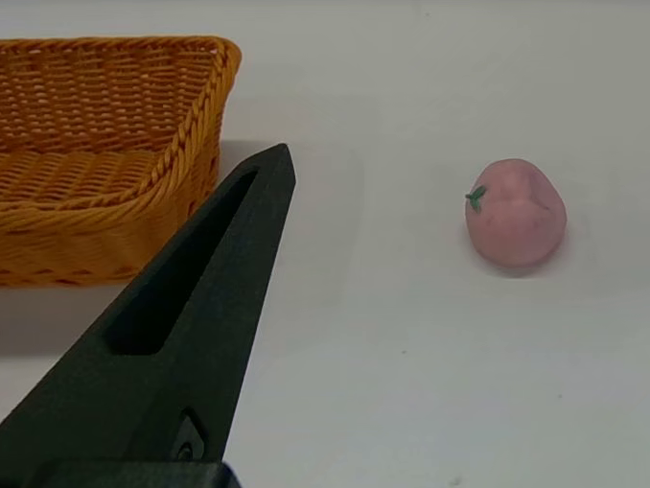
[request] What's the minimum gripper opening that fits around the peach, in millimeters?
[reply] 74 millimetres
